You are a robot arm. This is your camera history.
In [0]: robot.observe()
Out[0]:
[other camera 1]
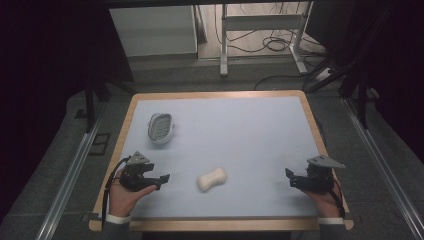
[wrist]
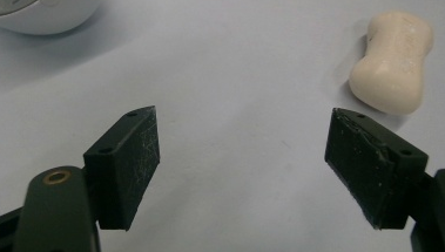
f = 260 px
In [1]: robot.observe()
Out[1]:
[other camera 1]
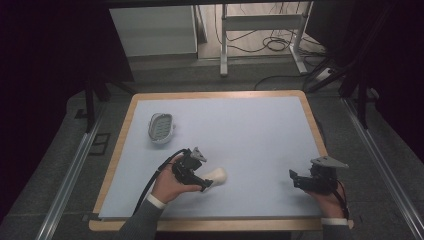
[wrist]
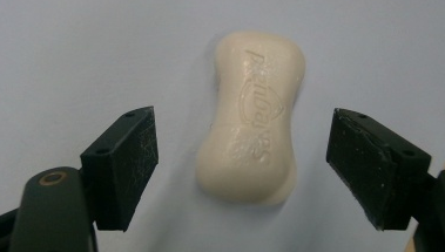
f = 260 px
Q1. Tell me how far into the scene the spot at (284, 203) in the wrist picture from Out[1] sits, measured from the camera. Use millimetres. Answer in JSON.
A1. {"estimate_mm": 142}

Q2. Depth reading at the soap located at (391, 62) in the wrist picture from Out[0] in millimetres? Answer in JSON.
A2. {"estimate_mm": 172}

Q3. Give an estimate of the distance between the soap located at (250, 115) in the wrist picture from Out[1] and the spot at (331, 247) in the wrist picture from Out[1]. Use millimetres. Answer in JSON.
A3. {"estimate_mm": 88}

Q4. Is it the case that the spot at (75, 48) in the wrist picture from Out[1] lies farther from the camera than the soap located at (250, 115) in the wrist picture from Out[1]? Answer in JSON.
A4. {"estimate": true}

